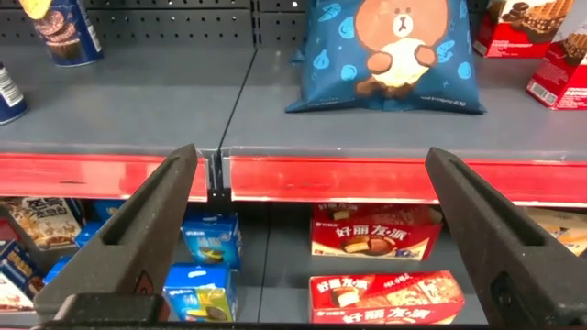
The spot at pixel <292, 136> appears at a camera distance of 29.6 cm.
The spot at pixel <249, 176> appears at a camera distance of 27.7 cm.
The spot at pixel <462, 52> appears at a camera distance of 29.5 cm.
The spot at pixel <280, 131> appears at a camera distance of 30.3 cm.
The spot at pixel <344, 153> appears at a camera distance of 27.9 cm.
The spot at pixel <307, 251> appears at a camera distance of 68.6 cm.
